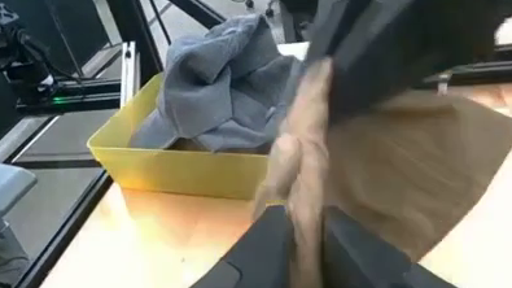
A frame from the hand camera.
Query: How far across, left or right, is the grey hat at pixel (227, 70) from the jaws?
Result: Left 47mm
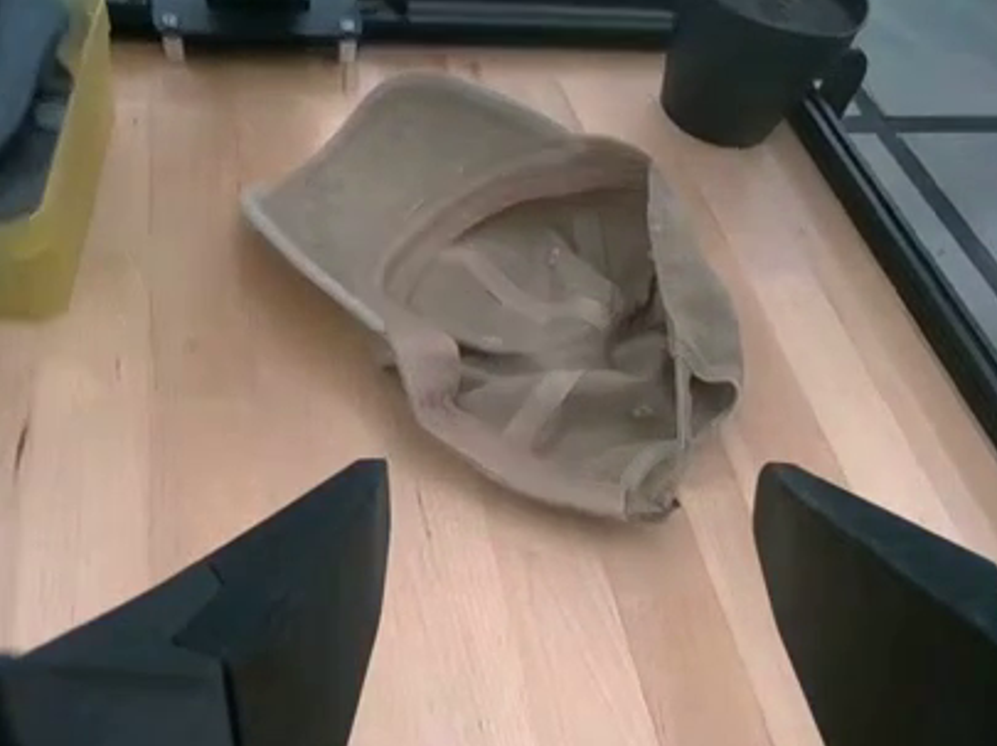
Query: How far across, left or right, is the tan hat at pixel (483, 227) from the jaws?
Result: Left 19mm
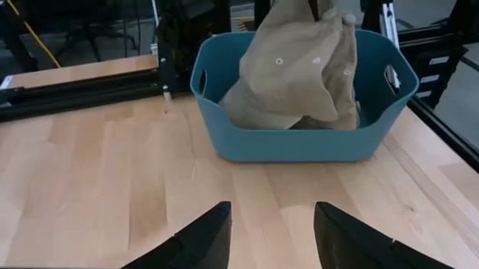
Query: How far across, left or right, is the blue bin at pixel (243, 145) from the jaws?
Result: Left 11mm
